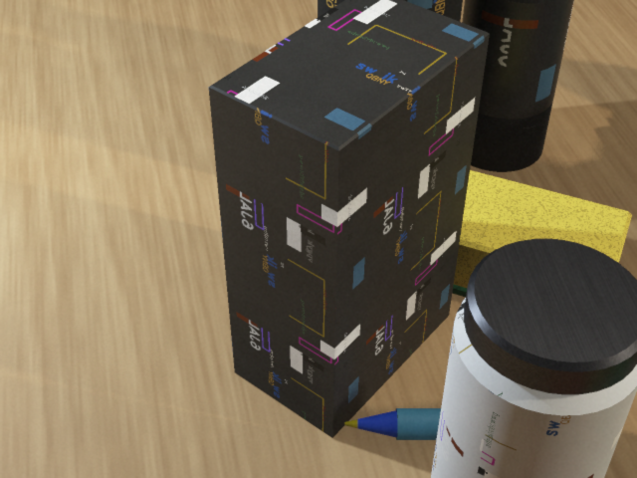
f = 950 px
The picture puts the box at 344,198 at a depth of 13.4 inches.
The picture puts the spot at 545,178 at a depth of 22.7 inches.
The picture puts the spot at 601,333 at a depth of 11.3 inches.
